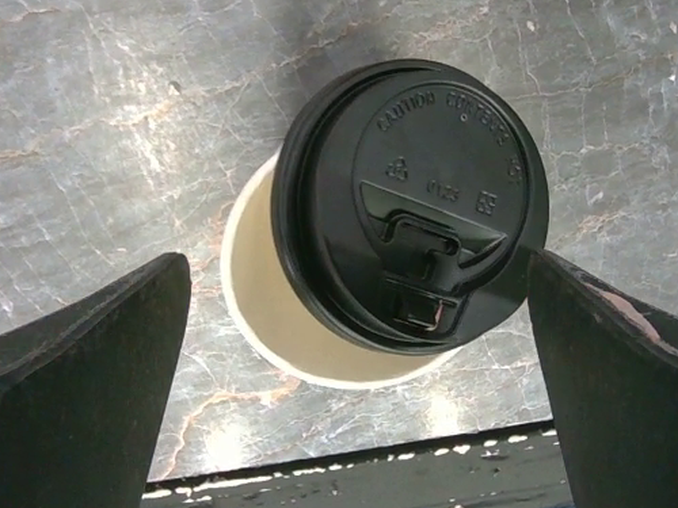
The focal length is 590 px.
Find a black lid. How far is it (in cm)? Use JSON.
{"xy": [411, 198], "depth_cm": 16.5}
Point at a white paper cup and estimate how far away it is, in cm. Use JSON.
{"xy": [292, 340], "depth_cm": 18.8}
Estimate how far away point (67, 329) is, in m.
0.094
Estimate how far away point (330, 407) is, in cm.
32.2
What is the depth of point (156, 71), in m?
0.261
